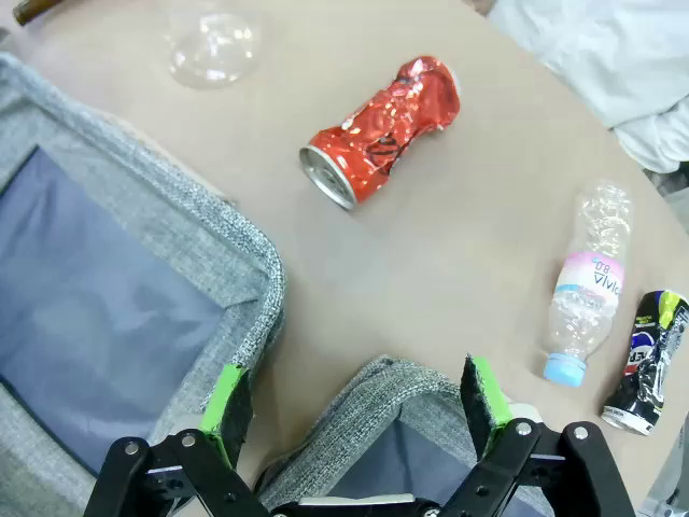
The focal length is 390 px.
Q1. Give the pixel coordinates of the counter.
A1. [452, 248]

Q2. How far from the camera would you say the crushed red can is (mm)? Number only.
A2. 237

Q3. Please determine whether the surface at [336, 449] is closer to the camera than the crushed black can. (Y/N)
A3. Y

